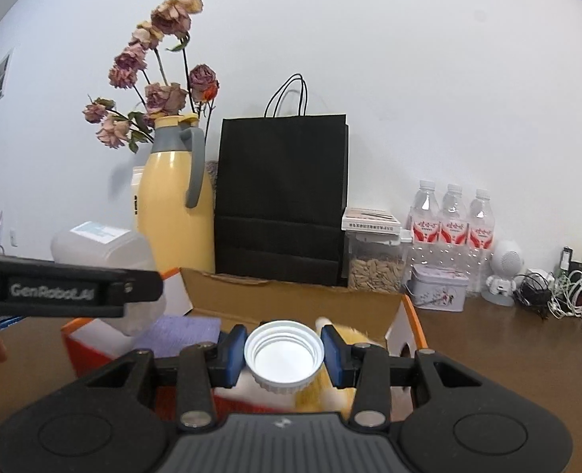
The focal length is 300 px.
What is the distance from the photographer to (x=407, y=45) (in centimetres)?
52.9

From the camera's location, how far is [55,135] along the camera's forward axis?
0.85 m

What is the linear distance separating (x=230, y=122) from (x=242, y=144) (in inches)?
2.27

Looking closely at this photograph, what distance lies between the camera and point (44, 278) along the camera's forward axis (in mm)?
97

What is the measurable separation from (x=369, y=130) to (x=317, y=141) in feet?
0.51

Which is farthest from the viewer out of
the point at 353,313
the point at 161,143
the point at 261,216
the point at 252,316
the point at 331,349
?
the point at 261,216

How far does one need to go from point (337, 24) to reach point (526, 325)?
0.75m

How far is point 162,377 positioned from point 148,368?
0.037 feet

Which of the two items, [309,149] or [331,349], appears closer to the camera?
[331,349]

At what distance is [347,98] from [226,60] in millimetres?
319

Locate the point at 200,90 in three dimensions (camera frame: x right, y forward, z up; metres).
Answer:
(-0.162, 0.479, 0.271)

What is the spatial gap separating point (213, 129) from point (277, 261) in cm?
37.2

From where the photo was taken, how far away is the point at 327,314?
385 millimetres

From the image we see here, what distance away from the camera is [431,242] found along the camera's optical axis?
1.787 feet

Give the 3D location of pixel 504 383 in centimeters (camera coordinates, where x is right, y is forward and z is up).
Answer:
(26.7, 26.0, -17.3)

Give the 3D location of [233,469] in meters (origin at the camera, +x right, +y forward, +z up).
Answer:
(-0.010, 0.038, -0.039)

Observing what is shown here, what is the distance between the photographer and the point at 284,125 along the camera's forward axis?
20.98 inches

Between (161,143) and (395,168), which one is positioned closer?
(161,143)

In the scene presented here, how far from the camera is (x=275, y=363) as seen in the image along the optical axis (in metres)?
0.12

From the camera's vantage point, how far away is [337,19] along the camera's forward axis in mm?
555

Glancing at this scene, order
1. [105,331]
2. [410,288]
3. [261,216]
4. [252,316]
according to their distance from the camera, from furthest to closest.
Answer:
[261,216] → [410,288] → [252,316] → [105,331]

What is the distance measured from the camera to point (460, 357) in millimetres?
328
